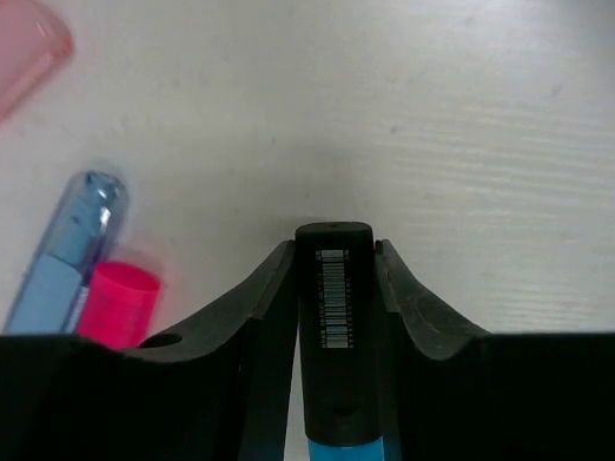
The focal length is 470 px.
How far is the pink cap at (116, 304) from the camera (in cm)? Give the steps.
Actual size ≈ 2.6 cm
Endpoints: (87, 296), (151, 315)
Size in pixels = √((151 - 87)² + (315 - 296)²) = 67 px
Distance = focal length × actual size / size in pixels = 470 × 2.6 / 67 = 18.2 cm
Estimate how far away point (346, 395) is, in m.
0.140
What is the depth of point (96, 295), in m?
0.184
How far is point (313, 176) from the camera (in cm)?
18.3
